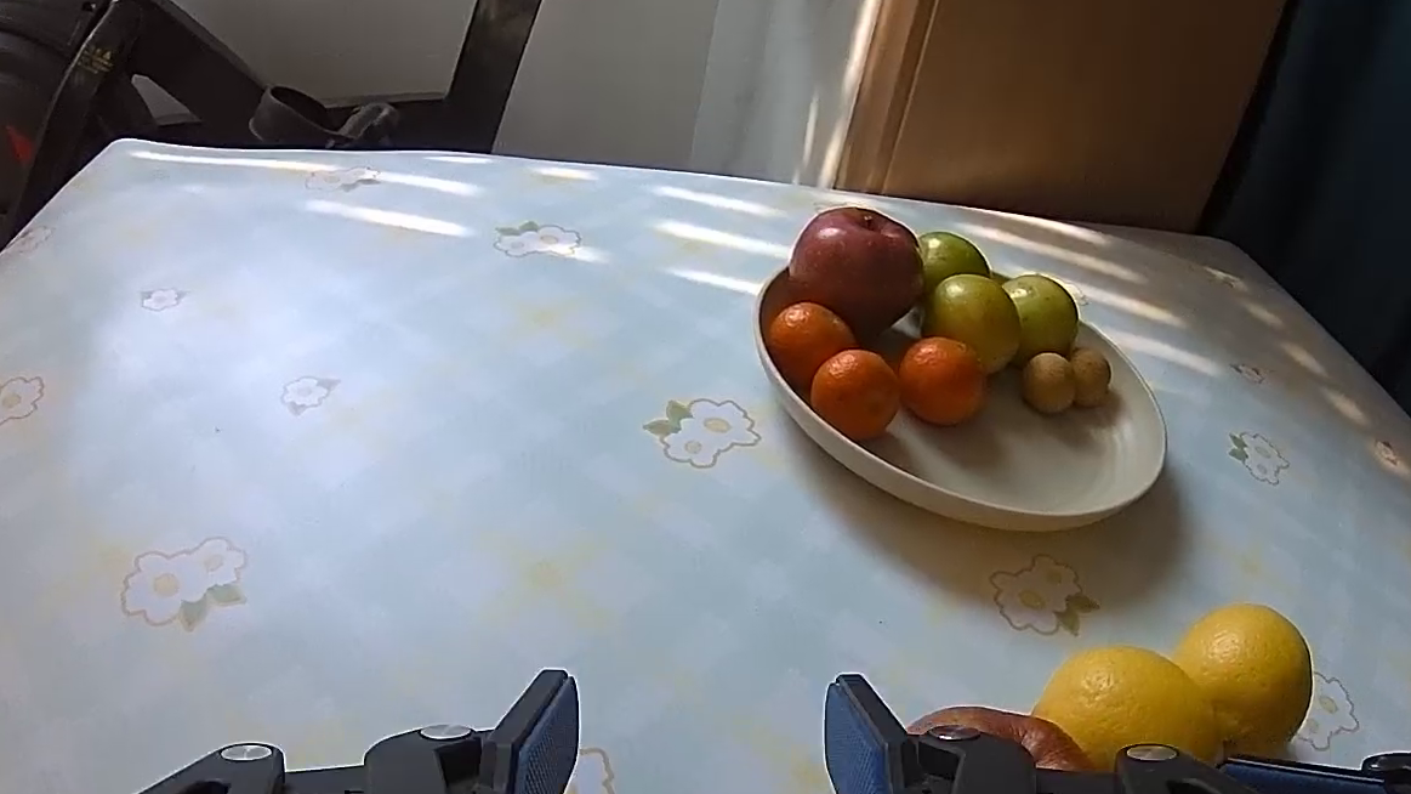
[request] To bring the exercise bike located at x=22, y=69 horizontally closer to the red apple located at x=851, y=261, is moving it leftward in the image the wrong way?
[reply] Yes
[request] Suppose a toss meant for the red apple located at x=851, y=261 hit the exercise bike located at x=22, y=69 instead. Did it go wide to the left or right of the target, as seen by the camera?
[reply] Left
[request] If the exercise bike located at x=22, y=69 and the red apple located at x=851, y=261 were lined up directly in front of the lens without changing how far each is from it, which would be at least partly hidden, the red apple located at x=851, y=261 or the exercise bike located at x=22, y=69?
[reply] The exercise bike
